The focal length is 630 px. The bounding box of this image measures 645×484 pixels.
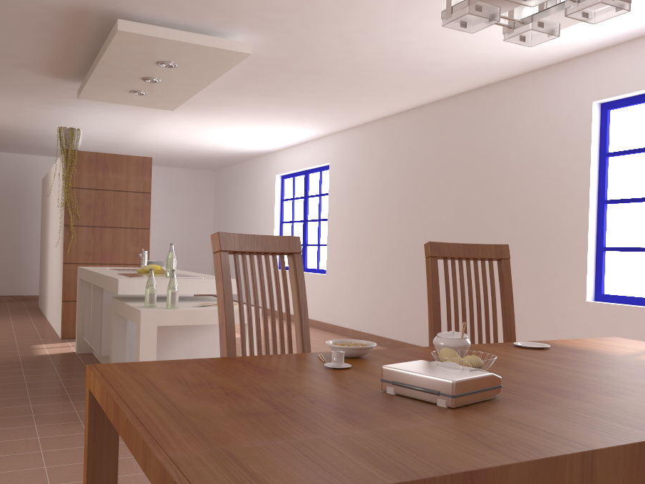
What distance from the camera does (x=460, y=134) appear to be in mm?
5857

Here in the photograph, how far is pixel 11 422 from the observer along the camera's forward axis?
3.51 m

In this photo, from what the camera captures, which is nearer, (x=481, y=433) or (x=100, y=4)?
(x=481, y=433)

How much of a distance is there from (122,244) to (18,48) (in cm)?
256

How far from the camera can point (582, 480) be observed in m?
0.91

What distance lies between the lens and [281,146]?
9121mm

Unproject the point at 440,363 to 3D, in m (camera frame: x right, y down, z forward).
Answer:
(0.24, 0.25, 1.29)

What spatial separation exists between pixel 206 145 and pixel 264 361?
8.03 meters

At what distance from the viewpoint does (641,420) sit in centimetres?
110

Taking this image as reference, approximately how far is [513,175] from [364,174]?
2369 millimetres

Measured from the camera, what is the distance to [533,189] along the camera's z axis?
5042 mm

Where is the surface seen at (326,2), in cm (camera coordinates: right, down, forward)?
(3, -143, 380)

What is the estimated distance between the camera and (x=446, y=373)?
47.0 inches

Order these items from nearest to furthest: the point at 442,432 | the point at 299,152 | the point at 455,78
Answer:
the point at 442,432 < the point at 455,78 < the point at 299,152

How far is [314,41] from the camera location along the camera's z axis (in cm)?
452

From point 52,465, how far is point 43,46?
329 cm

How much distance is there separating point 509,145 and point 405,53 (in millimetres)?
1241

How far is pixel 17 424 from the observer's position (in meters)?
3.47

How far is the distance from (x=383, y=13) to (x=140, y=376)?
3.23m

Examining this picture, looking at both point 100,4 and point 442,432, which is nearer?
point 442,432

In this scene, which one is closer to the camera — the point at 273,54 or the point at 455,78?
the point at 273,54

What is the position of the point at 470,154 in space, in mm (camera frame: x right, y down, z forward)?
(1328, -789, 5725)

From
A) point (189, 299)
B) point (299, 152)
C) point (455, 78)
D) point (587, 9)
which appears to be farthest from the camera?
point (299, 152)
